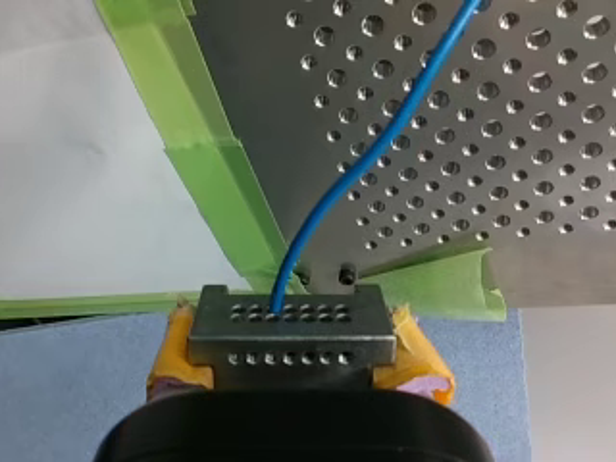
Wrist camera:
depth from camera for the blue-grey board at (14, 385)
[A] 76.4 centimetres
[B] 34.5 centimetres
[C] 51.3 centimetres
[C] 51.3 centimetres
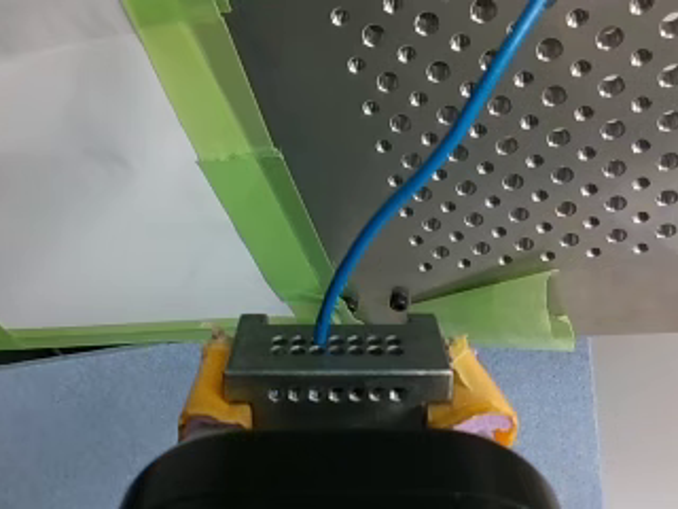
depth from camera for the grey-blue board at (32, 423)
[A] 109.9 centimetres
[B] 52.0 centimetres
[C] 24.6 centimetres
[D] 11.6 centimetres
[B] 52.0 centimetres
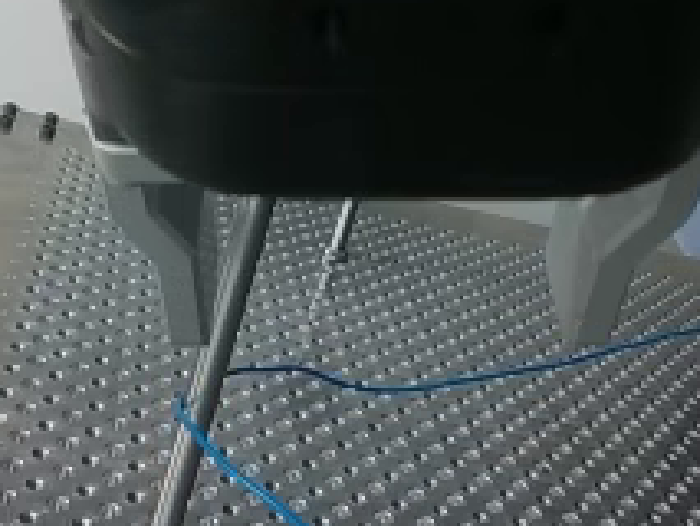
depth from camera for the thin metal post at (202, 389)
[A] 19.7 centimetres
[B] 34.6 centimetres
[B] 34.6 centimetres
